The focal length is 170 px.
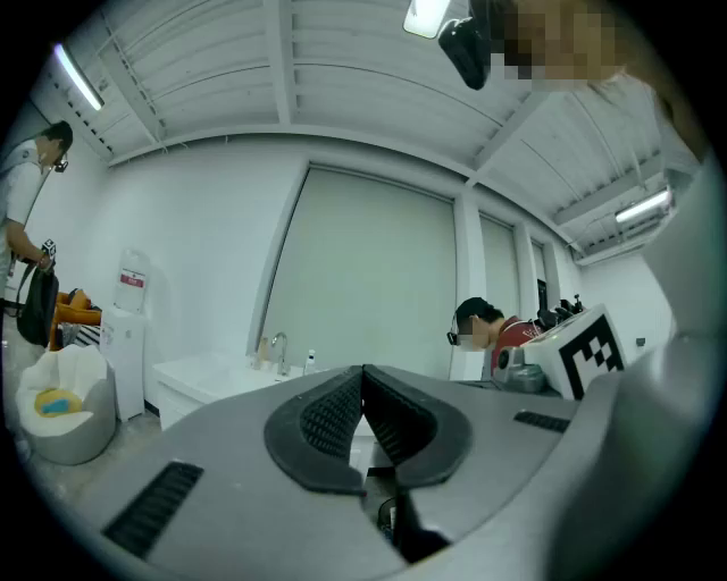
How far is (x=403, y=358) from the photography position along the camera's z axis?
1.221 metres

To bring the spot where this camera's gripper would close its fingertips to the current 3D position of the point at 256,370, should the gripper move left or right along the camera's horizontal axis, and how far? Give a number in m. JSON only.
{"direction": "left", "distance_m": 0.618}

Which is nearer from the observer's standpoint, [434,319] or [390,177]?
[434,319]

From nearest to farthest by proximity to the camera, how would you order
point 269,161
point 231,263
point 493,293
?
point 231,263 < point 269,161 < point 493,293

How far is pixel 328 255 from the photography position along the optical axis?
130.9 centimetres

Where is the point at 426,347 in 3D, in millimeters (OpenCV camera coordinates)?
(499, 477, 1267)

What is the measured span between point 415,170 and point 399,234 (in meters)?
0.702

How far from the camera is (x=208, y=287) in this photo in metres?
0.960

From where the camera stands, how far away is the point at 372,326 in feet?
4.062

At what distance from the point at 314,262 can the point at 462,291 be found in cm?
127.6

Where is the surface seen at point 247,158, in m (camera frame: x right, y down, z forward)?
(-1.133, -1.265, 1.241)

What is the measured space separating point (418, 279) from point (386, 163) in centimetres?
113.8

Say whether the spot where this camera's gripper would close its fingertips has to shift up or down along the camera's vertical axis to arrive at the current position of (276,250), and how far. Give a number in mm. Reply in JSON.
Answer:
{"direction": "up", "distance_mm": 336}

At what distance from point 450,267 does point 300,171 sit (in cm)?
161.2

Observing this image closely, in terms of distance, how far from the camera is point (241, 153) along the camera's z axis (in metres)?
1.247

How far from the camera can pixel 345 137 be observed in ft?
4.158

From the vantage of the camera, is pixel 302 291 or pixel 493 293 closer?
pixel 302 291

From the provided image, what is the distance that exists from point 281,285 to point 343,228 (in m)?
0.680

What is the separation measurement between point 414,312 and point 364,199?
111.3 cm

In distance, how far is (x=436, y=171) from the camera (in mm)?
1511

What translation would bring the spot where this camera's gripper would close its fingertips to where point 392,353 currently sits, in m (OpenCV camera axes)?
(0.208, 0.438, 1.106)

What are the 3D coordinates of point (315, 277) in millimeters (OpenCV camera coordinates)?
(-360, -77, 1254)

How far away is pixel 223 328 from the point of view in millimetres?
923

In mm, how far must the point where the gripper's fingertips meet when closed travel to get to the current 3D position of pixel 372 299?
1177

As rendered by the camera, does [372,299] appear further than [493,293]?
No

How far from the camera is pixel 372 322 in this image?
1244mm

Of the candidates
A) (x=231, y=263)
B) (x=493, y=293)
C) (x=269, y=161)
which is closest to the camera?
(x=231, y=263)
